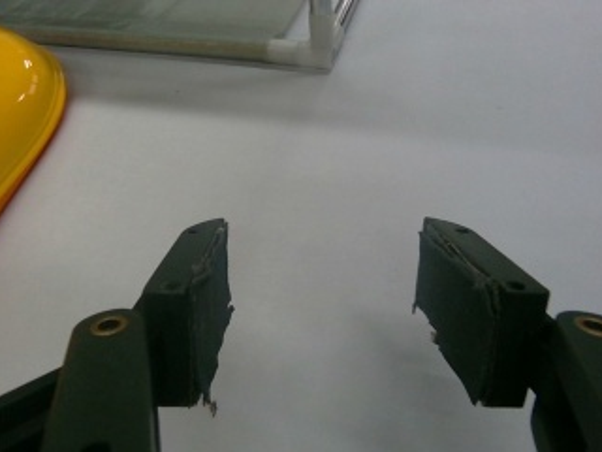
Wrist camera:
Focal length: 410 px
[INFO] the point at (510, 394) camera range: 73 millimetres
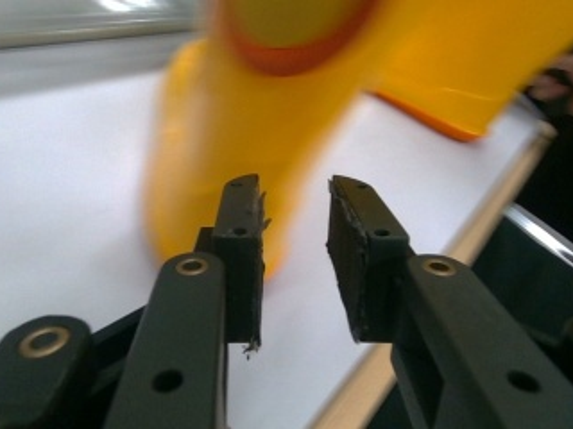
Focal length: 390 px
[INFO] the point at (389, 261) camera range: 83 millimetres
